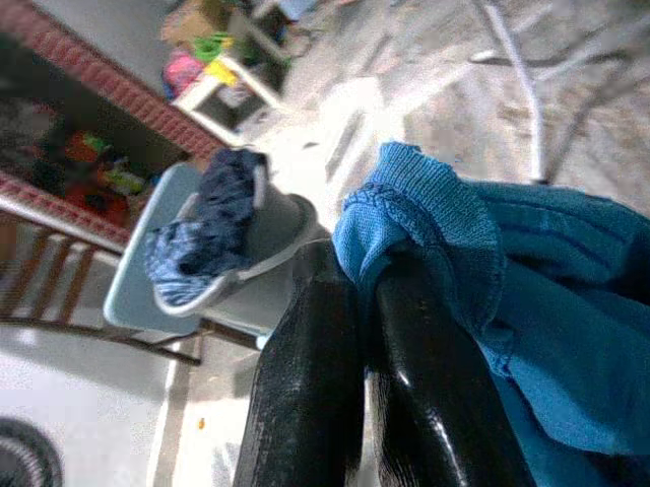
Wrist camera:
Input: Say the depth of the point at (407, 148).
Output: ~0.083m
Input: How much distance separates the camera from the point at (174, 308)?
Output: ~0.725m
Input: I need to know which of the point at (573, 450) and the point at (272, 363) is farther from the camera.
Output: the point at (573, 450)
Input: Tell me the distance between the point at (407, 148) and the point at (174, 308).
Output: ~0.717m
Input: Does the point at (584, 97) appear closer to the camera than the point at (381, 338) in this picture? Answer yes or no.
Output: no
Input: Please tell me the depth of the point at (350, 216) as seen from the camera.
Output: ~0.082m
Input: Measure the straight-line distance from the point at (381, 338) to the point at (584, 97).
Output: ~1.197m
